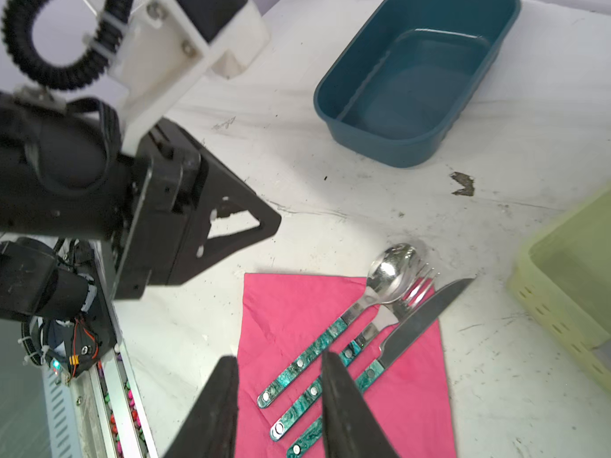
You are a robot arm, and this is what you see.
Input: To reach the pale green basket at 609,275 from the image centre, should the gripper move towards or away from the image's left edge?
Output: Away from
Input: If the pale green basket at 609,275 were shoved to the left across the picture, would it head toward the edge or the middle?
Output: The middle
